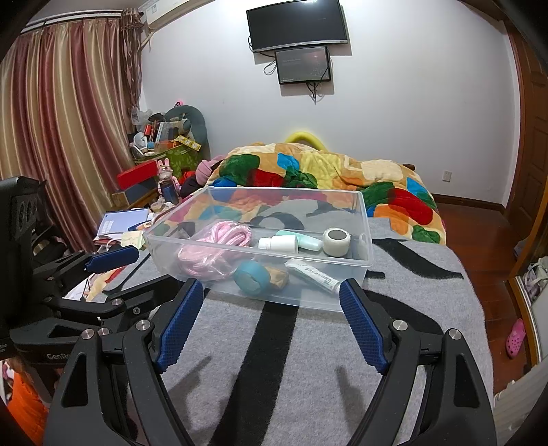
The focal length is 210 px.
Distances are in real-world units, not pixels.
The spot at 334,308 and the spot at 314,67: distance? 161.8 cm
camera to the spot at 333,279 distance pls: 17.9 cm
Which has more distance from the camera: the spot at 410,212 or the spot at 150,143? The spot at 150,143
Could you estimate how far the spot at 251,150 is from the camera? 84.1 cm
